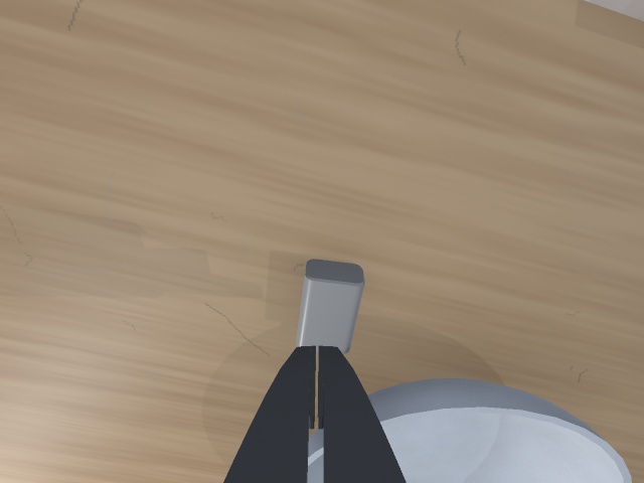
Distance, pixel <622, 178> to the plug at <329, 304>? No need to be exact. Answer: Roughly 12 centimetres in a straight line.
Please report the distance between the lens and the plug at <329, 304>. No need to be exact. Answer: That's 13 centimetres.
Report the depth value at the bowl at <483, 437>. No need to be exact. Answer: It's about 18 centimetres away.
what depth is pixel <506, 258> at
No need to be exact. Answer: About 14 centimetres from the camera.
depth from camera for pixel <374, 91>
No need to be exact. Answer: Its depth is about 11 centimetres.
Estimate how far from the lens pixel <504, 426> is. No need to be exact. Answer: It's roughly 18 centimetres from the lens.
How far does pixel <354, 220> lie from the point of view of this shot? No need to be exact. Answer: About 13 centimetres.
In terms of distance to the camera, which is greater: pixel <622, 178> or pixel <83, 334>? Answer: Farther: pixel <83, 334>
